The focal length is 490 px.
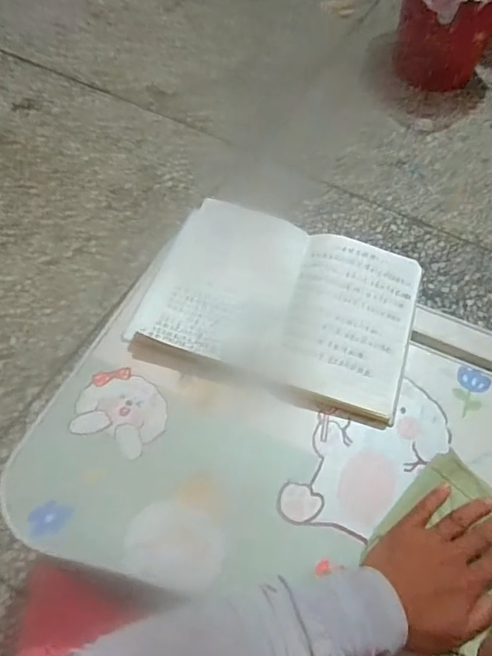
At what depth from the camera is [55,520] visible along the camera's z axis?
1.377 ft

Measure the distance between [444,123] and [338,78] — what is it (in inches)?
9.80

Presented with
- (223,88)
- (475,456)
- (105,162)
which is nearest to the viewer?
(475,456)

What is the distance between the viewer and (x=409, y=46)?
103.6 centimetres

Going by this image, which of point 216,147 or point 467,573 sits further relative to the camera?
point 216,147

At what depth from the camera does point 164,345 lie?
49.7 centimetres

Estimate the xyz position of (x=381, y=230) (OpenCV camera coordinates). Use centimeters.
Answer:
(25.4, -18.2, 92.5)

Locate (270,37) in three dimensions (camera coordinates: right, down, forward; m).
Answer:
(0.058, -0.665, 1.168)

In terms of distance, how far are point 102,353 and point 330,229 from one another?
554mm

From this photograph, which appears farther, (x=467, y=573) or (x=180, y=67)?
(x=180, y=67)

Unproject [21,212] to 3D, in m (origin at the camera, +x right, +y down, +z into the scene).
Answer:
(-0.404, -0.207, 0.919)

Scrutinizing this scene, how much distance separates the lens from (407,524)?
428 mm

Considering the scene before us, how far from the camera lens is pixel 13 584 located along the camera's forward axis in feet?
1.987

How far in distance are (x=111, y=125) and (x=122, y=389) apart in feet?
2.436

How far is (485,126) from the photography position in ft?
3.478

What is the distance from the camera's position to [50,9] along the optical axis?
4.009ft

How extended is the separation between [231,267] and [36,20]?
3.363 ft

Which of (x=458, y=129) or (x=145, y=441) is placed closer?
(x=145, y=441)

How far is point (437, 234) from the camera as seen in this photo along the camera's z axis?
0.917m

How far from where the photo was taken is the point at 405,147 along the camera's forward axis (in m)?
1.023

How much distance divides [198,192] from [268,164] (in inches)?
6.06

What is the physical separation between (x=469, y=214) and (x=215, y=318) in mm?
656

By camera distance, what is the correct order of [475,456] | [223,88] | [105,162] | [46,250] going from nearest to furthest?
1. [475,456]
2. [46,250]
3. [105,162]
4. [223,88]
